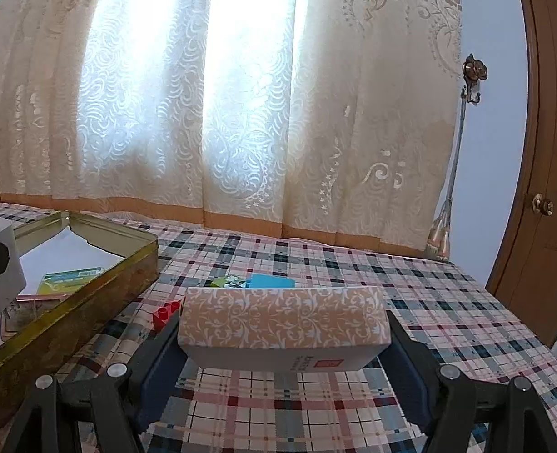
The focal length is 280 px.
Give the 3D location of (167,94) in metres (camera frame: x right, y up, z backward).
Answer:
(-0.190, 0.228, -0.416)

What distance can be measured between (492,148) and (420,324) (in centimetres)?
52.5

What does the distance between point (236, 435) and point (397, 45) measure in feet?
1.88

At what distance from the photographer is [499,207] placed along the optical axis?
57.7 cm

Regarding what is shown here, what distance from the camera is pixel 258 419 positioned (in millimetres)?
164

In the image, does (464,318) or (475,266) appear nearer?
(464,318)

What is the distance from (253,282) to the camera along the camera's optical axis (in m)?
0.23

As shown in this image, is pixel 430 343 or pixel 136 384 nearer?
pixel 136 384

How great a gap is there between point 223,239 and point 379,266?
27.5 centimetres

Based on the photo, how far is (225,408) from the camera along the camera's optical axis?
16.8cm

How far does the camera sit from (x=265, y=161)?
1.523 feet

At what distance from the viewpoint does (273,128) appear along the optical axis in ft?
1.45

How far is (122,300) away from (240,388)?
15.1 cm

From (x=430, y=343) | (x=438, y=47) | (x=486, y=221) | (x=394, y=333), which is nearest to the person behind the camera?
(x=394, y=333)

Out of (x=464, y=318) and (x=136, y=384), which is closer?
(x=136, y=384)

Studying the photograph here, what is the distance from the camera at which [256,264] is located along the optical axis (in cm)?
40.6

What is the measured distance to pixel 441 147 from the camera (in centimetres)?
45.6

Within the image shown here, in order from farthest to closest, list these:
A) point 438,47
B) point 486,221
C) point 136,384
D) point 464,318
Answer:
1. point 486,221
2. point 438,47
3. point 464,318
4. point 136,384

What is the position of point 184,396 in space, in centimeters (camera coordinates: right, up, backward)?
(-7.0, -12.5, -17.0)

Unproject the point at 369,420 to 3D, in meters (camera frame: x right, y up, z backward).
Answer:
(0.070, -0.148, -0.168)

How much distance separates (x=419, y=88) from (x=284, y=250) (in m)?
0.38

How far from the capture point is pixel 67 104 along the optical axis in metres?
0.39

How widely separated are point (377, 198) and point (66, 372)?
1.692ft
